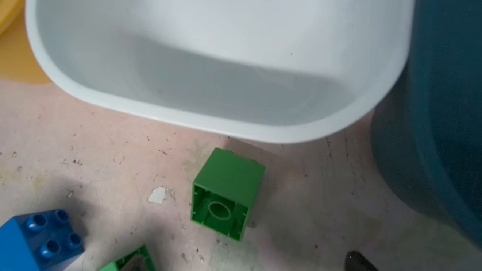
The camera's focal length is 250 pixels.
- What's the actual width across the green lego located at (228, 180)? (in cm) Leave out the unit.
= 3.1
- Of the white tub located at (219, 14) and the green lego located at (228, 180), which sits deeper in the scene?
= white tub
